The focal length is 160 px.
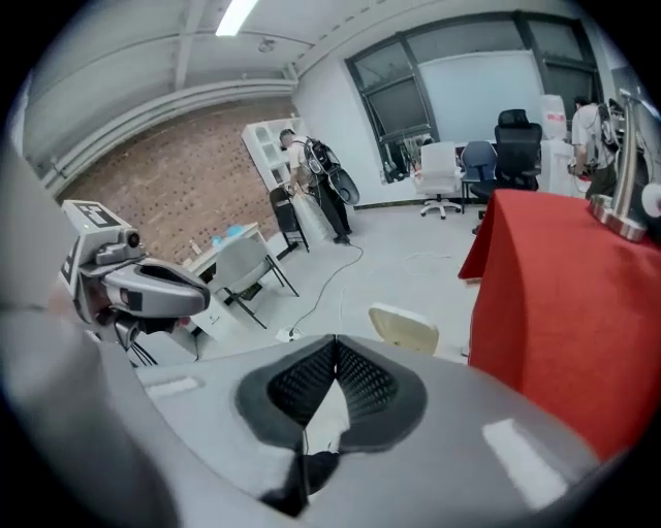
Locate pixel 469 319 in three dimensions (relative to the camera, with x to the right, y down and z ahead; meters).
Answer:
(0.791, 0.354, 0.715)

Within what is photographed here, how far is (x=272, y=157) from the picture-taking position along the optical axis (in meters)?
1.841

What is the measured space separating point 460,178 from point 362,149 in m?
1.496

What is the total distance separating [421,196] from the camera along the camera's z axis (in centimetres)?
209.5

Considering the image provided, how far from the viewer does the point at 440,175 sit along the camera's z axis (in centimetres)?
162.2

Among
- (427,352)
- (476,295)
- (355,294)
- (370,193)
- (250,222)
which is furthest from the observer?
(370,193)

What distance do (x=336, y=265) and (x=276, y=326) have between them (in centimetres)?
86.4

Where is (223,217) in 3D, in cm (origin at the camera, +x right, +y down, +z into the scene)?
(-144.8, -55.1, 175.1)

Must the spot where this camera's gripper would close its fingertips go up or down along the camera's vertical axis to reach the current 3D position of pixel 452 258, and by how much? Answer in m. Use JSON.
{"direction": "up", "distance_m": 0.060}

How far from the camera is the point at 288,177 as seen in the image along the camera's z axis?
6.973ft

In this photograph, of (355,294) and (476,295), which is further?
(355,294)

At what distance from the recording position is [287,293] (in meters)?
1.620

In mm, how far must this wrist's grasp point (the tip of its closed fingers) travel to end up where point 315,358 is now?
22

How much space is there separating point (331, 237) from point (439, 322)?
1784 millimetres

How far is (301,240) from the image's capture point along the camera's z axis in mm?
2298

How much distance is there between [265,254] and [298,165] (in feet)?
3.628

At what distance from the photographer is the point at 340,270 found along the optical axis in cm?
159.7

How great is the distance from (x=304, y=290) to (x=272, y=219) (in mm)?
1348

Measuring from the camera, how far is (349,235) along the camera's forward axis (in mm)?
2160

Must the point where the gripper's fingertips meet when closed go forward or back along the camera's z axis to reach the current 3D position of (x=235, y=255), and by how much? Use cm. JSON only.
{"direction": "forward", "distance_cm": 87.8}

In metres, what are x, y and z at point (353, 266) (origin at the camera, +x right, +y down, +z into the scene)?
(0.193, 0.075, 1.567)

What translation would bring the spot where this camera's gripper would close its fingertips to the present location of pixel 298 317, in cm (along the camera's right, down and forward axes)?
(-30.0, 44.8, 117.5)

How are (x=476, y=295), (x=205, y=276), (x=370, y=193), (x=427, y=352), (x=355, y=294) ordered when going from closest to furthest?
1. (x=427, y=352)
2. (x=476, y=295)
3. (x=355, y=294)
4. (x=205, y=276)
5. (x=370, y=193)

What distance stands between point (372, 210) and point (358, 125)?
1.401 m

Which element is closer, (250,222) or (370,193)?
(250,222)

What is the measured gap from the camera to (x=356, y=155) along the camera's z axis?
2.227 m

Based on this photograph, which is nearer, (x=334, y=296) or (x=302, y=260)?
(x=334, y=296)
